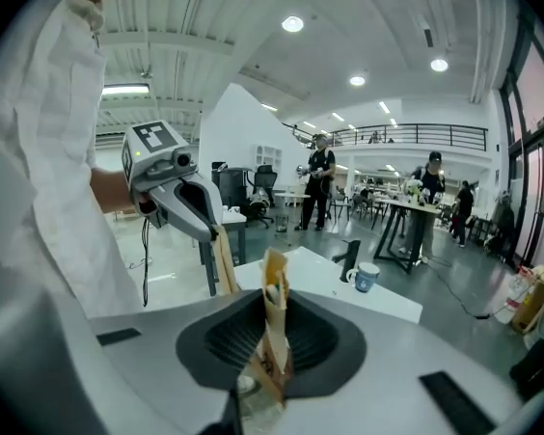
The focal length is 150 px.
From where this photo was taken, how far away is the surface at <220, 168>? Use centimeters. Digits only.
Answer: 279.5
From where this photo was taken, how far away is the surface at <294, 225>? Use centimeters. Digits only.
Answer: 293.5
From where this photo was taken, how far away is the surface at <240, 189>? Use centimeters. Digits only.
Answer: 279.8
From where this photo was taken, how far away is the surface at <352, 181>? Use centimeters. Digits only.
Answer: 551.5
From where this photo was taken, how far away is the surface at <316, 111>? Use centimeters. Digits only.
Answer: 612.4
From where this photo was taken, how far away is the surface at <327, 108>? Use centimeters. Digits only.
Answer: 567.3
